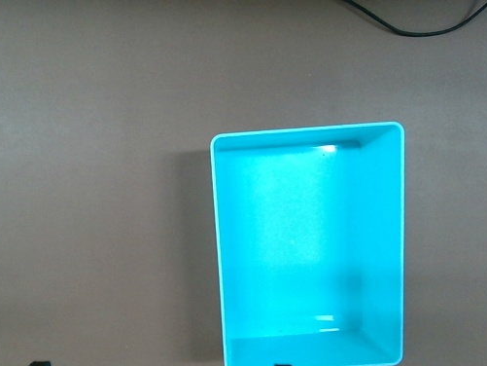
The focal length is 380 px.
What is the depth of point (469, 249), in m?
0.586
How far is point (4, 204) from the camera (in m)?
0.578
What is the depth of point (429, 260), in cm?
58.8
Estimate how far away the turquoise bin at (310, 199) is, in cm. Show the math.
Actual span ≈ 25.3 cm
Edge pixels: (218, 255), (402, 243)
Span in pixels = √((402 − 218)² + (255 − 243)²) = 184 px
Depth = focal length × actual span ÷ span in pixels = 380 × 25.3 ÷ 184 = 52.2 cm
